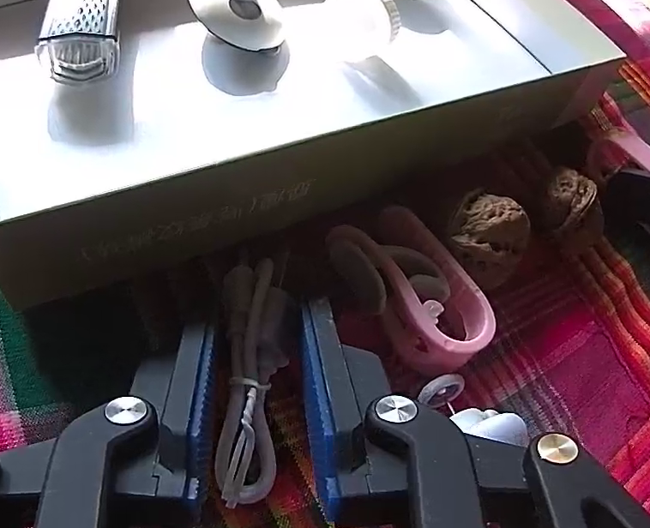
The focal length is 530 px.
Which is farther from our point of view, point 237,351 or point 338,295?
point 338,295

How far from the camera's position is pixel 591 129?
8.48 inches

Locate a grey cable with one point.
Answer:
(249, 415)

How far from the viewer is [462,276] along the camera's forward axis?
13.6 cm

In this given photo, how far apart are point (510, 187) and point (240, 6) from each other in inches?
4.60

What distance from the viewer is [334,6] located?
0.588 feet

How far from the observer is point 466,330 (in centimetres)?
13.5

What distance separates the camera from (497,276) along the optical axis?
14.2 cm

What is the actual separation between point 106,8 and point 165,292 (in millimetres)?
99

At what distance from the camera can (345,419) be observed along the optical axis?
3.38 inches

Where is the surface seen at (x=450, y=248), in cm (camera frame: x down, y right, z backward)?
(-0.4, 3.3, -13.8)

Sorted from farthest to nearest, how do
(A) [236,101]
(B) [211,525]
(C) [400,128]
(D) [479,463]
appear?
(A) [236,101], (C) [400,128], (B) [211,525], (D) [479,463]

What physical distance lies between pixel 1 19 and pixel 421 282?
18.7 centimetres

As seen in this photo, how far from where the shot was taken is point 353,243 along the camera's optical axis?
13.5 cm

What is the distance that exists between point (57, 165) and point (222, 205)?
60mm

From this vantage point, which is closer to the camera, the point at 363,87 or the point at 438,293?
the point at 438,293

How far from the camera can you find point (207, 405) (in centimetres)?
8.9

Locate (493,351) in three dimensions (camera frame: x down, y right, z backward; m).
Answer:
(0.026, 0.048, -0.146)
